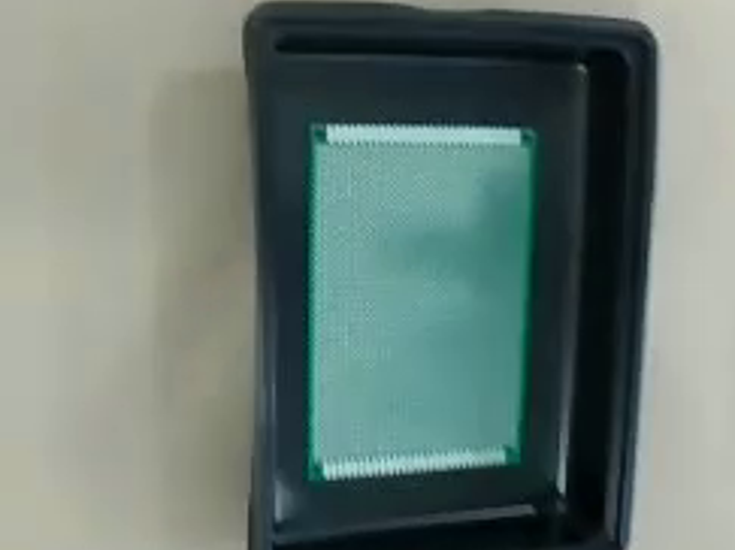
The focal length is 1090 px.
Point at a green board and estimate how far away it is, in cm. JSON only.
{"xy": [421, 297], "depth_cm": 37.0}
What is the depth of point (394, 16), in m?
0.315
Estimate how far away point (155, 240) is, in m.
0.342
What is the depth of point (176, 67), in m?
0.330
